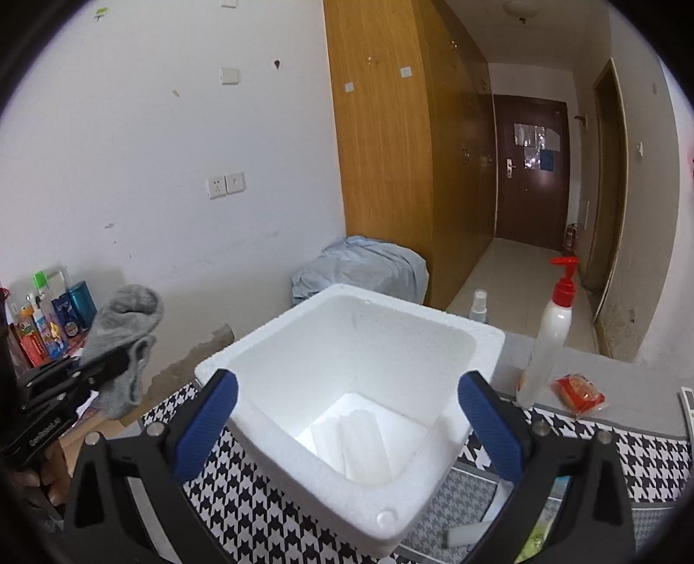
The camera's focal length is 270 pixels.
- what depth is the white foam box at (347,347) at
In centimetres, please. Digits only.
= 29
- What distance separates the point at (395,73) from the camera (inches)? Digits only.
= 39
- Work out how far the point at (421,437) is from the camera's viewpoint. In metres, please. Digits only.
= 0.26
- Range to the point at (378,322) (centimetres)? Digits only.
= 25
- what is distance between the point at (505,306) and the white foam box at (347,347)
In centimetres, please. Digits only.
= 195
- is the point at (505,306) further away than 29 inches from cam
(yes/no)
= Yes.
